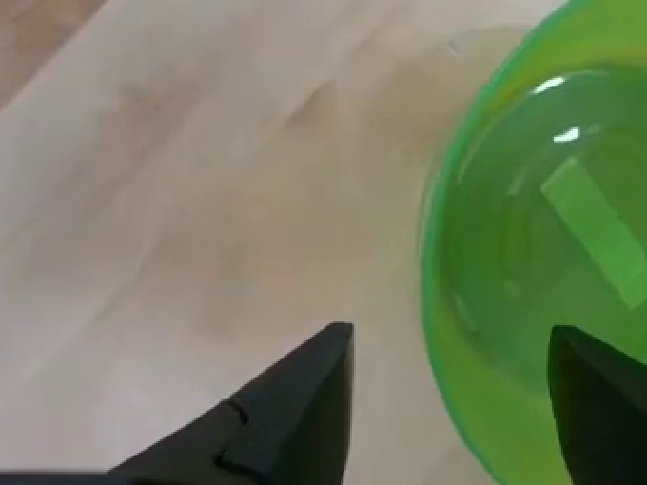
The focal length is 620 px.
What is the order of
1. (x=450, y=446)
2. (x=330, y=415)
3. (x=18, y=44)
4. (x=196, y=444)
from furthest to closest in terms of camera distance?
(x=450, y=446) > (x=18, y=44) > (x=330, y=415) > (x=196, y=444)

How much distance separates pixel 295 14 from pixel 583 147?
0.08 m

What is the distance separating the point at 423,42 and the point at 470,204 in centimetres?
4.1

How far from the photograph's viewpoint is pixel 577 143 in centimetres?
15.1

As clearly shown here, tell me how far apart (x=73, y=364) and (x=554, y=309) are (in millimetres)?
120

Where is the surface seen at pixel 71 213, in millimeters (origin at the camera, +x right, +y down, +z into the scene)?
(-55, -6, 146)

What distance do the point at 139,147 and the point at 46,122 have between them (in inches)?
0.77

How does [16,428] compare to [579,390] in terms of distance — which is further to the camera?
[16,428]

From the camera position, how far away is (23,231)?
146 millimetres

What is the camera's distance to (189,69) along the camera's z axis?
5.62 inches

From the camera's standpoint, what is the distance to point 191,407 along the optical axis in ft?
0.51

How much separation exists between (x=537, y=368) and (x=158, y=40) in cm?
12.4

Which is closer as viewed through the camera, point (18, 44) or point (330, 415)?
point (330, 415)

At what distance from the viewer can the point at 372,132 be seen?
0.15 m

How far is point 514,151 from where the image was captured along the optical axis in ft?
0.49

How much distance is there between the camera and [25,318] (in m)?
0.15

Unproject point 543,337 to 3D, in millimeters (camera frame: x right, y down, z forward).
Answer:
(59, 26, 160)

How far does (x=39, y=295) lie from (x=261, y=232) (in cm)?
5.1

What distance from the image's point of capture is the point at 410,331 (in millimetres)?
157

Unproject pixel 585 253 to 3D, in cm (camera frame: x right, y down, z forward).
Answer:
(7.0, 0.3, 15.7)

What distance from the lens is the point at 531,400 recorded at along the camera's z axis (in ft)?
0.52

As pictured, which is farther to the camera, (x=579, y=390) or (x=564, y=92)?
(x=564, y=92)

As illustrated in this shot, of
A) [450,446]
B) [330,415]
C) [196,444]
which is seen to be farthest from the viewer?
[450,446]
